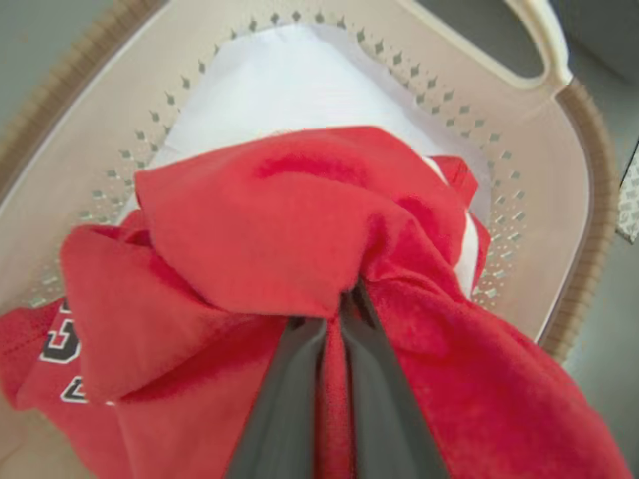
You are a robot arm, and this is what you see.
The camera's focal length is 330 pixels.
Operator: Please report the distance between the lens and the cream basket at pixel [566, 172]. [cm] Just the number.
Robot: 14.5
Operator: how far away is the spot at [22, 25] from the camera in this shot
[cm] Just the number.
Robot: 26.9
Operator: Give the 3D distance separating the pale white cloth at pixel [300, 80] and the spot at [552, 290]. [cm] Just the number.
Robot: 17.9
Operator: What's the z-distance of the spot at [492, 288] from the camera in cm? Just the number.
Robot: 16.9
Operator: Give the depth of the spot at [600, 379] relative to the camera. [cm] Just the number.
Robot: 29.8
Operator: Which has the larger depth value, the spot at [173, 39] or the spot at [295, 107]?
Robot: spot at [295, 107]
